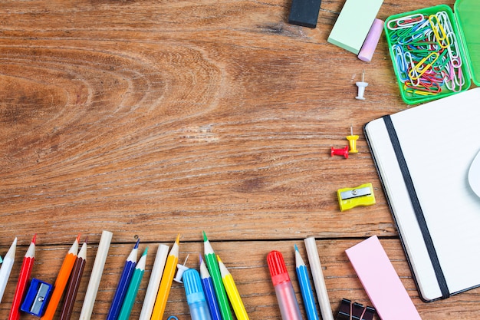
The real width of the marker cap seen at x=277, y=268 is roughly 12 millimeters.
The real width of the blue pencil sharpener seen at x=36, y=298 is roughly 15 millimeters.
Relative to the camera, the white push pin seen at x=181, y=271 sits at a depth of 482 millimeters.
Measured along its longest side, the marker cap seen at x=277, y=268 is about 23 millimeters.
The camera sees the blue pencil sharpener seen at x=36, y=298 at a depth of 474 millimeters.
